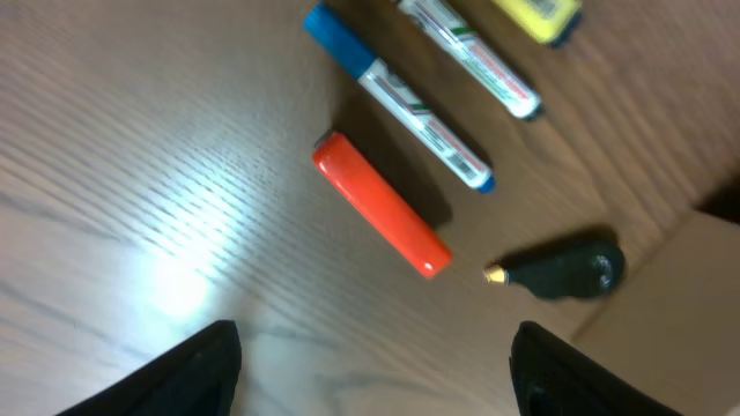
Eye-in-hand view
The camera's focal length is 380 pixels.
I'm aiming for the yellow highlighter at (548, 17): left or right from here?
Right
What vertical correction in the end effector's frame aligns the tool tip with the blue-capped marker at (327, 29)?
2.8 inches up
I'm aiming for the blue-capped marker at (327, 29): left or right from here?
Left
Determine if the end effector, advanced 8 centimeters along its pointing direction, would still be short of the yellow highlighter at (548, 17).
Yes
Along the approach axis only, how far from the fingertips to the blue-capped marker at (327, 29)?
Around 5.3 inches
